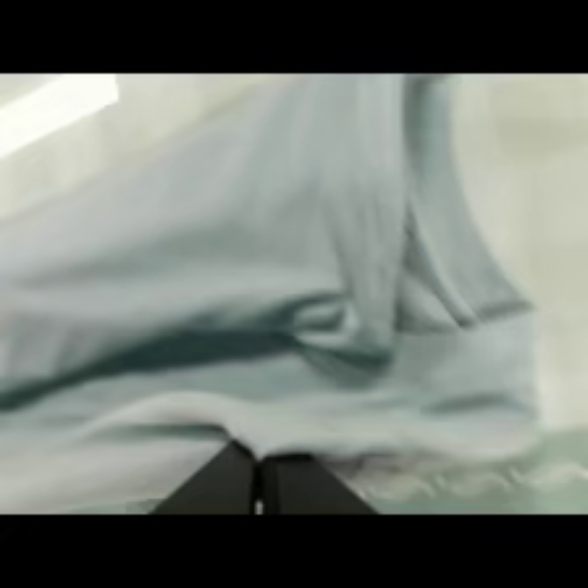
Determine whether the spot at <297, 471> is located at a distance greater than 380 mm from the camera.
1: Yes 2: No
2: No
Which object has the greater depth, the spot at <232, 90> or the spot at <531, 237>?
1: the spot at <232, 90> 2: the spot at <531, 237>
1: the spot at <232, 90>
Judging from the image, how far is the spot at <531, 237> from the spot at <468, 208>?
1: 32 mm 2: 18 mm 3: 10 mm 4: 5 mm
1: 32 mm
